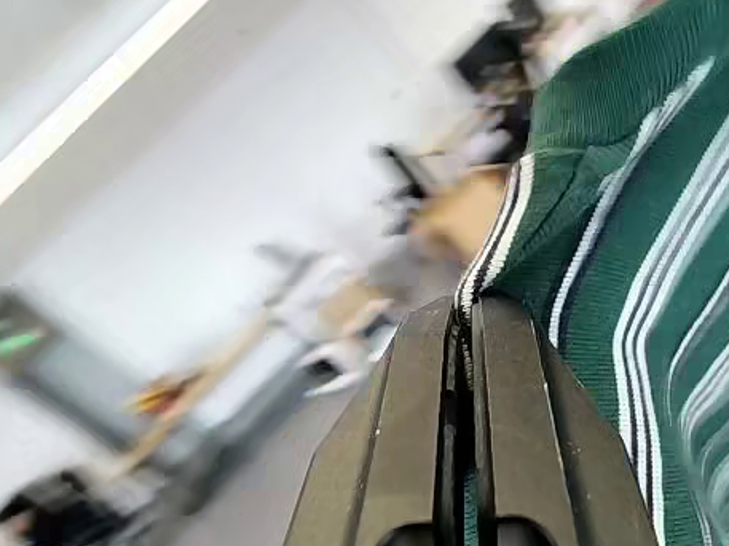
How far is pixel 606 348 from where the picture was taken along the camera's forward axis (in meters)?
0.101

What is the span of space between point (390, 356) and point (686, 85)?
0.313 ft

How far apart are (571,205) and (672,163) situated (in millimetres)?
40

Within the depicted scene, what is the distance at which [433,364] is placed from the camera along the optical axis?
0.071 metres

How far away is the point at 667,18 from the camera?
0.319 ft

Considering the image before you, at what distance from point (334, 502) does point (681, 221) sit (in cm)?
11.0

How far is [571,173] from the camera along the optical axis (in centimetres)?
9.3

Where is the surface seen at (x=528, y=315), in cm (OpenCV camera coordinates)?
(2.7, 0.7, 7.7)

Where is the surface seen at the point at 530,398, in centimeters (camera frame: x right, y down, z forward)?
(2.2, 1.7, 6.2)

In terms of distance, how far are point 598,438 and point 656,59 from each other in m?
0.086

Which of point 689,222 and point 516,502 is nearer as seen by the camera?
point 516,502

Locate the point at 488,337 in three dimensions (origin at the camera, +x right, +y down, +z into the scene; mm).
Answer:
(19, 10, 73)

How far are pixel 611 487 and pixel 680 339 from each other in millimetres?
92

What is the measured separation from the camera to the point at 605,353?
0.101 meters

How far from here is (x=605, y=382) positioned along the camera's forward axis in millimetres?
100

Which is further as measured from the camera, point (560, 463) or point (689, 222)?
point (689, 222)

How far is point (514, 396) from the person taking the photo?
0.063m

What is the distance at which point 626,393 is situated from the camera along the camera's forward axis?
103 mm

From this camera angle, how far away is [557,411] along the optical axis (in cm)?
6.0
